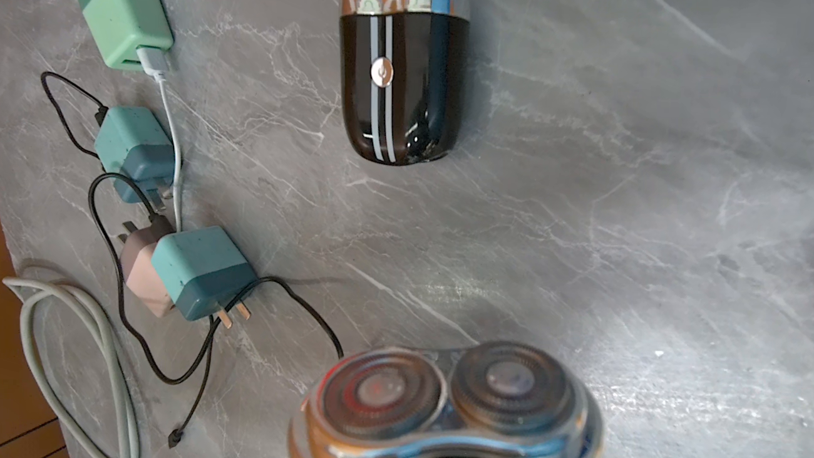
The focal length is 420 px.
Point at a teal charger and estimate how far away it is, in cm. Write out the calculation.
Location: (132, 145)
Opposite edges: (122, 174), (157, 120)
Apparent size = sqrt((157 - 122)^2 + (174 - 120)^2) = 64 px
Real size: about 3.9 cm
Distance = focal length * real size / apparent size = 420 * 3.9 / 64 = 25.6 cm
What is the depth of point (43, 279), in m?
0.407
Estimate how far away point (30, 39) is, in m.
0.334
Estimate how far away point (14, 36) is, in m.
0.343
